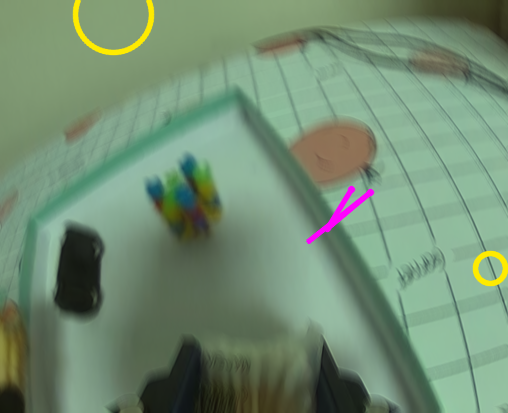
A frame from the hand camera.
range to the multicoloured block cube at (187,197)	6.9 in
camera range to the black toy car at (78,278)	7.9 in
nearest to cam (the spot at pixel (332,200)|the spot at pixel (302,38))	The spot at pixel (332,200)
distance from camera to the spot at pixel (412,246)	6.4 in
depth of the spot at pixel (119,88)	16.5 in
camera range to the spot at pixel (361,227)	7.1 in
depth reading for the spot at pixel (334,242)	6.8 in
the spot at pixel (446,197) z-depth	6.8 in
